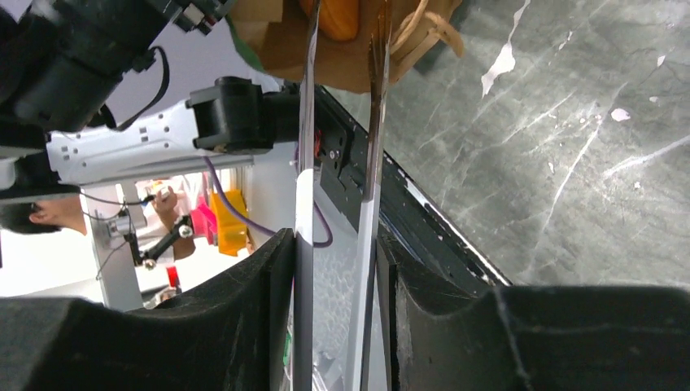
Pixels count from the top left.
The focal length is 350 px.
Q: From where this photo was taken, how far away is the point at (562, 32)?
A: 202 millimetres
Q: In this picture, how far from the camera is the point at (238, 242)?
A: 982 millimetres
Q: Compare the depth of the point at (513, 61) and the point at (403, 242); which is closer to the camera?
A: the point at (513, 61)
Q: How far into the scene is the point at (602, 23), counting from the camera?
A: 184 millimetres
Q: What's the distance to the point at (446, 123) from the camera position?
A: 290 millimetres
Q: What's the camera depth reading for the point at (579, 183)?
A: 208 millimetres
